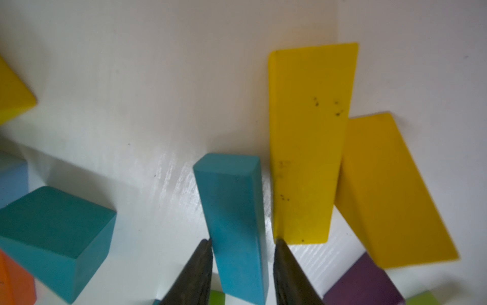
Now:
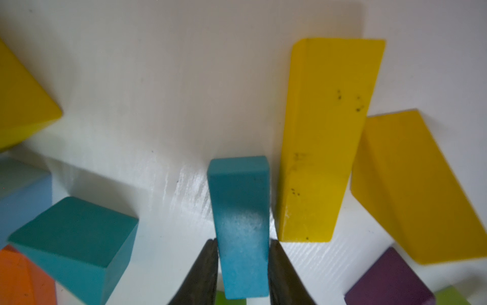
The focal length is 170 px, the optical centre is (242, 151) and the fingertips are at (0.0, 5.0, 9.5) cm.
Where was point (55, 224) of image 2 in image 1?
[27, 213]
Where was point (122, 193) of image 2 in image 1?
[99, 185]
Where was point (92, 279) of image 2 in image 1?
[62, 269]
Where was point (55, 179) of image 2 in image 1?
[31, 168]
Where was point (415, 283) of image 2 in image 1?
[388, 287]
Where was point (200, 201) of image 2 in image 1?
[178, 197]
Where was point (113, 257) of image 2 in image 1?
[85, 248]
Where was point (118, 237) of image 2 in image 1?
[93, 228]
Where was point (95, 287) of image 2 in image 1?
[65, 278]
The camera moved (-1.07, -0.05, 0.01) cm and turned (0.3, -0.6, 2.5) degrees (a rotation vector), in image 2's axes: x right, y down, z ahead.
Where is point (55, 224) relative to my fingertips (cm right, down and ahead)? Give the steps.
In image 1: (27, 213)
Lens distortion: small
Corrected for the turn = (27, 213) rotated by (-0.3, 0.6, -2.5) degrees = (34, 222)
Shift in x = 34 - 55 = -21 px
Pixels from centre = 34 - 242 = -208 px
Depth = (focal length × move right - pixels from centre × move ahead) / shift = (170 × (-1.07) - (-208) × 0.01) / (-21) = (-181.9 - (-2.08)) / (-21) = -179.82 / (-21) = 8.6 cm
Right of the camera ≈ -9.5 cm
Down from the camera ≈ 3.5 cm
From the fingertips = (right, down, depth) - fingertips = (-9.5, 3.5, 8.6) - (0.0, 5.0, 9.5) = (-9.5, -1.5, -0.9) cm
Would closing now pinch that exact spot? no
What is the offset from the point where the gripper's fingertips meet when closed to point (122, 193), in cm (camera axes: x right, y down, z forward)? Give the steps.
In image 1: (99, 185)
Lens distortion: small
Corrected for the turn = (99, 185) rotated by (-0.3, 0.6, -2.5) degrees = (103, 192)
Shift in x = 103 - 122 = -19 px
Pixels from centre = 103 - 242 = -139 px
Depth = (focal length × move right - pixels from centre × move ahead) / shift = (170 × (-1.07) - (-139) × 0.01) / (-19) = (-181.9 - (-1.39)) / (-19) = -180.51 / (-19) = 9.5 cm
Right of the camera ≈ -6.7 cm
Down from the camera ≈ 2.2 cm
From the fingertips = (right, down, depth) - fingertips = (-6.7, 2.2, 9.5) - (0.0, 5.0, 9.5) = (-6.7, -2.8, 0.0) cm
Would closing now pinch that exact spot? no
